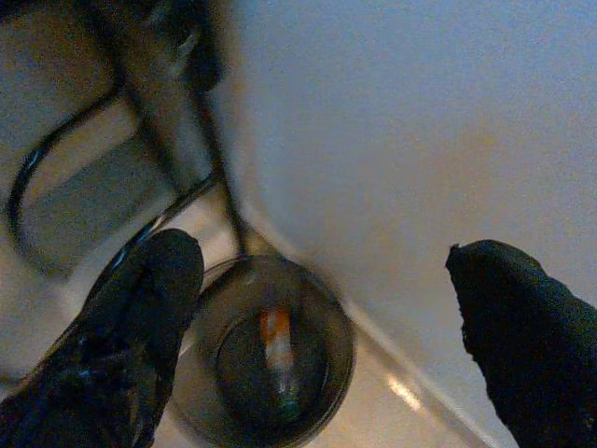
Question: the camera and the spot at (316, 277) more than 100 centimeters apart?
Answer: no

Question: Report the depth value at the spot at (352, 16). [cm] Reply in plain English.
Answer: The z-distance from the camera to the spot at (352, 16) is 26.2 centimeters.

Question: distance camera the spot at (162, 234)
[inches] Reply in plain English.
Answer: The spot at (162, 234) has a depth from the camera of 3.6 inches.

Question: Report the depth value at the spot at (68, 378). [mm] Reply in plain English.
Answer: Along the camera's viewing axis, the spot at (68, 378) is 57 millimeters out.

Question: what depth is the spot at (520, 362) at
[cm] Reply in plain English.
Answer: From the lens, the spot at (520, 362) is about 7.2 centimeters away.

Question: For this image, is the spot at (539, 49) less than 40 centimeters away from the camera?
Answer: yes

